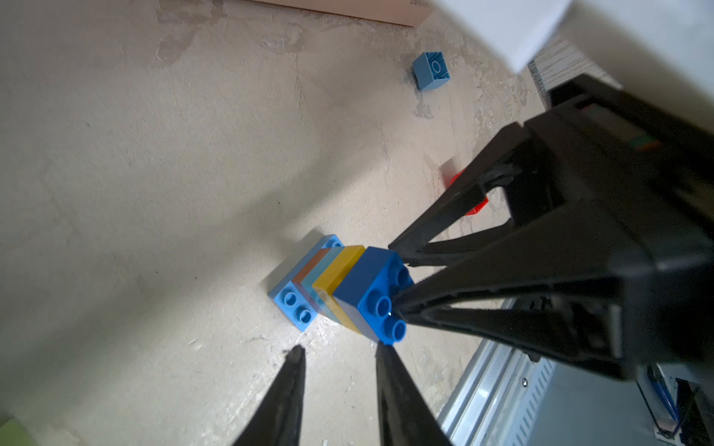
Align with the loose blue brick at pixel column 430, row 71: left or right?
Right.
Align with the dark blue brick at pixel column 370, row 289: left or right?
Right.
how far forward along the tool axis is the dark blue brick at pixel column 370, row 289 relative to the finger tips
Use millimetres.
26 mm.
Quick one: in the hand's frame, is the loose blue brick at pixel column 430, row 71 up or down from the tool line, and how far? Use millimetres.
Up 97 mm.
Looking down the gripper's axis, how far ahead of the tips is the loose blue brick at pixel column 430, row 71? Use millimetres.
250 mm.
